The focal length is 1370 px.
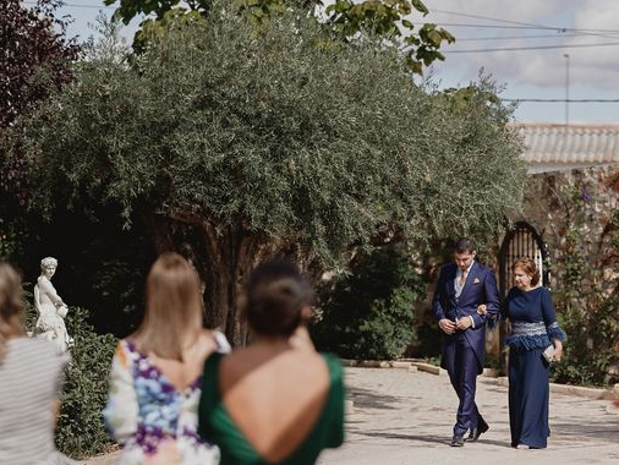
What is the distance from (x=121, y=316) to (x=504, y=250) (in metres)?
5.75

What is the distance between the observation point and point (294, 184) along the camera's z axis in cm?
1417

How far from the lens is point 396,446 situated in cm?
1215

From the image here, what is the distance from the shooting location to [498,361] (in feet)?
66.4

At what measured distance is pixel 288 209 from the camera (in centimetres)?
1403

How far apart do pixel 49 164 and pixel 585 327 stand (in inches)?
304

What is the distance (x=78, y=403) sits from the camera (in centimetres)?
1187

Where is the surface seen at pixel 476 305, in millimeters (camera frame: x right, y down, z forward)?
(1470, 641, 12071)

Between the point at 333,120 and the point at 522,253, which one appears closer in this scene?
the point at 333,120

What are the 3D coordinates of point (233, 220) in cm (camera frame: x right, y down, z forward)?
(-81, -12, 1460)

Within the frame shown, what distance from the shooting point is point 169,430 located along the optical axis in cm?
504

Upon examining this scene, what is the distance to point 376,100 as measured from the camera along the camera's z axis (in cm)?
1447

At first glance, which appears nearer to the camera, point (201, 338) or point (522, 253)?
point (201, 338)

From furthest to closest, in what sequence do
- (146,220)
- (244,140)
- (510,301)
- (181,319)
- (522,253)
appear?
1. (522,253)
2. (146,220)
3. (244,140)
4. (510,301)
5. (181,319)

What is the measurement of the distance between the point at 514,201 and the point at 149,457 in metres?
12.6

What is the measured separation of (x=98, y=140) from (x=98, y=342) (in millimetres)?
2424

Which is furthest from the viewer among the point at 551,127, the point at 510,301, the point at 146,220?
the point at 551,127

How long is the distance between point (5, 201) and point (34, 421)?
1218cm

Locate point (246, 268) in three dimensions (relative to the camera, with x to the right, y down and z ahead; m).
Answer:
(-0.76, 0.43, 16.53)

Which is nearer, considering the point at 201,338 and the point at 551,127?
the point at 201,338

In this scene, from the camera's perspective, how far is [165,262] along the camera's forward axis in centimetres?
490

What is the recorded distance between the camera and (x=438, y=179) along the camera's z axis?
15.4 metres

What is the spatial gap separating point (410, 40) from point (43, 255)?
5891 mm
